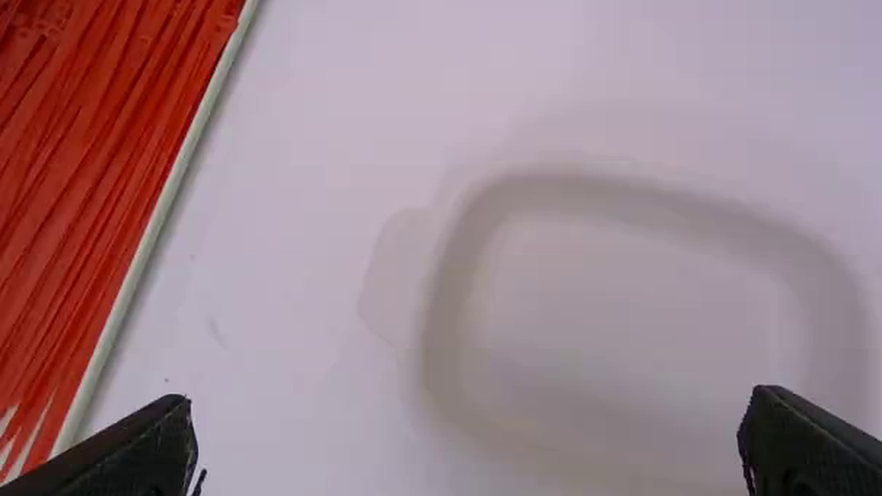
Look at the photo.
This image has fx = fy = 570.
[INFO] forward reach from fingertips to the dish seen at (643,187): 200 mm.
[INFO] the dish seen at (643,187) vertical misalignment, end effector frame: Down: 43 mm.
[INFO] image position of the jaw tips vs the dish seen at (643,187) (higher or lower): Lower.
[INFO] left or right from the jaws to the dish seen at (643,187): Right.
